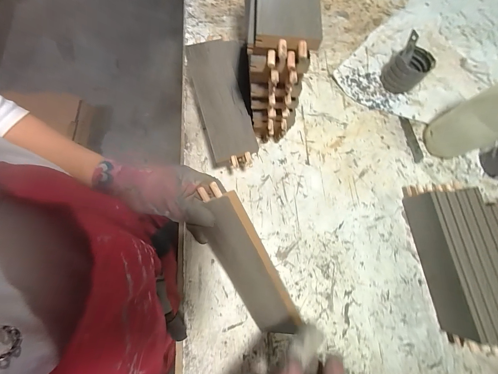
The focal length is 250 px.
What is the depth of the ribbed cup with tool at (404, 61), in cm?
45.6
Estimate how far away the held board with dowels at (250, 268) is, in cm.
30.8
